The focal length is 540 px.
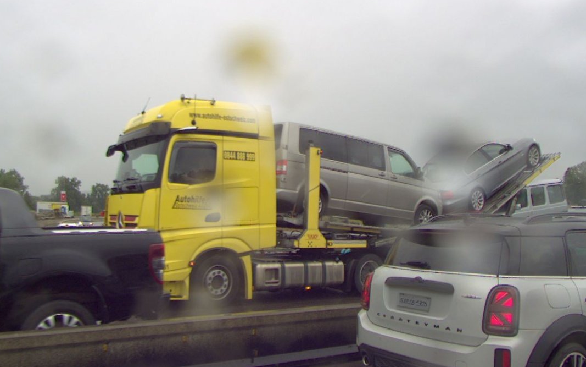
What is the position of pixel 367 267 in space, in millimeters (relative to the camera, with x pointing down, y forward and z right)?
(601, 4055, 546)

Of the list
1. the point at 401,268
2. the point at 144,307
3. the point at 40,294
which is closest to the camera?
the point at 401,268

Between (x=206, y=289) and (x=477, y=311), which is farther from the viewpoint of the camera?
(x=206, y=289)

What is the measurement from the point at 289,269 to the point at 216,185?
2.27 meters

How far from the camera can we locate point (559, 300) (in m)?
4.08

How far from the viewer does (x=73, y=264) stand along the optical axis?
4986mm

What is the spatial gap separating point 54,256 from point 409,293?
3.28m

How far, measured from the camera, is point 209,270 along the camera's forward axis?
9315 mm

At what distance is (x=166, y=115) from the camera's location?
1046 cm

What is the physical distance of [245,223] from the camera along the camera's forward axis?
32.3 ft

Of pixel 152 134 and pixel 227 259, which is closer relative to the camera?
pixel 227 259

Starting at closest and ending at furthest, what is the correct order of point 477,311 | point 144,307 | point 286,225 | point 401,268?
point 477,311, point 401,268, point 144,307, point 286,225

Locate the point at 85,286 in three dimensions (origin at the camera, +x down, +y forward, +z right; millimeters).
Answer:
(1007, 5338, -2126)

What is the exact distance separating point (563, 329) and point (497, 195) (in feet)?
37.9

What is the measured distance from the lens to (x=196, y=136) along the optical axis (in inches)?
372

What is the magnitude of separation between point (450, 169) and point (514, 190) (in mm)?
1713

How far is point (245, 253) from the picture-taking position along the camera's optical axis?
971 centimetres

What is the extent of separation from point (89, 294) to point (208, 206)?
164 inches

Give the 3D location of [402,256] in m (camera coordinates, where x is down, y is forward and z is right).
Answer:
(0.50, 3.90, 0.77)

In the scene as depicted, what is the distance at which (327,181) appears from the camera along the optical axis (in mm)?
10956

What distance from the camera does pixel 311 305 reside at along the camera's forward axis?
171 inches

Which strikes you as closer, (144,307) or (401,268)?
(401,268)

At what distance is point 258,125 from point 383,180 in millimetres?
3339
